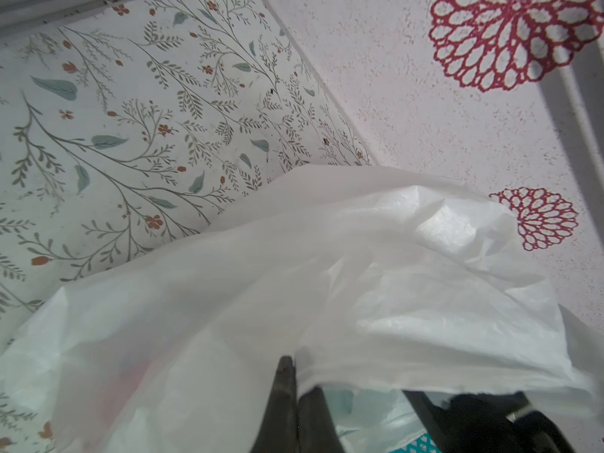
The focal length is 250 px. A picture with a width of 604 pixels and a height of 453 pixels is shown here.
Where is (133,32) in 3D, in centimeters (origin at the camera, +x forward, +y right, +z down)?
(29.5, -20.0, -21.5)

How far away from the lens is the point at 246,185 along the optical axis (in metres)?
0.348

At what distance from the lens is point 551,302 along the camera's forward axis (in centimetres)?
14.7

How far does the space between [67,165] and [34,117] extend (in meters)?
0.047

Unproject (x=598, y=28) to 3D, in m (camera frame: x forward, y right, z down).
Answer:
(0.319, 0.370, -0.230)

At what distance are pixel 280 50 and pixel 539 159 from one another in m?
0.488

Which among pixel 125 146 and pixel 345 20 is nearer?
pixel 125 146

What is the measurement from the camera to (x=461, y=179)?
53.1 centimetres

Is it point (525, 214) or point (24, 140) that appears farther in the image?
point (525, 214)

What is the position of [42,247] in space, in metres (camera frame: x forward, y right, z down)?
(0.215, -0.224, 0.017)

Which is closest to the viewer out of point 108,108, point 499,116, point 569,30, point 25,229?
point 25,229

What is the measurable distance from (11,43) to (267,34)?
0.326 meters

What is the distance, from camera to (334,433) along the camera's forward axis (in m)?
0.062

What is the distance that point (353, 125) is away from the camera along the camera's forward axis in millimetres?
552

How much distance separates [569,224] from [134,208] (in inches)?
28.53

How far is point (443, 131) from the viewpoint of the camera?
48.6 cm

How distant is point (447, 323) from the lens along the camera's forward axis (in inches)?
4.31

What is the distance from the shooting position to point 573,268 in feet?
1.787

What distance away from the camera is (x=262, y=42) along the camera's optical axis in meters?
0.420

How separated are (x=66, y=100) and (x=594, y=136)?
69.2 centimetres

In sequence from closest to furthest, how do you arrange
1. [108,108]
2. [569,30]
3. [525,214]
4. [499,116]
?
1. [108,108]
2. [569,30]
3. [499,116]
4. [525,214]

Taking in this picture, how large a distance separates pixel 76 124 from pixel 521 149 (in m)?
0.641

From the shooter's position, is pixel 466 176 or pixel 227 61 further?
pixel 466 176
